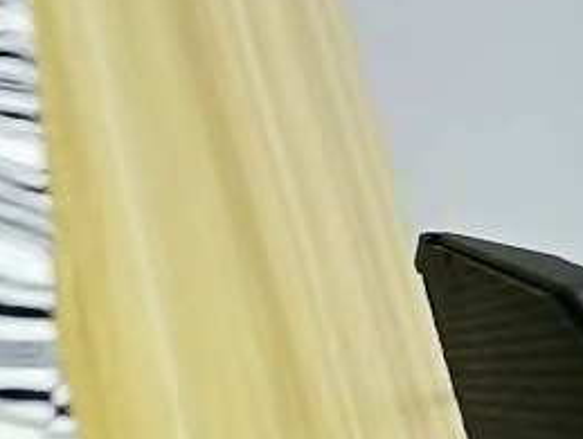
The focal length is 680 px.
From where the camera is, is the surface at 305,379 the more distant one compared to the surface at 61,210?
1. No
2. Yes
2.
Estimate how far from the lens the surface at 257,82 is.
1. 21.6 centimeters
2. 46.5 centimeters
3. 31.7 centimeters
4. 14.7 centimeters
2.
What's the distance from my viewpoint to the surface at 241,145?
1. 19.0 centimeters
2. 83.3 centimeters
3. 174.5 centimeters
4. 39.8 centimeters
4.
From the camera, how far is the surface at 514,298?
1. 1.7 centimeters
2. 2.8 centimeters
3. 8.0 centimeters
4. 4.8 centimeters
3.
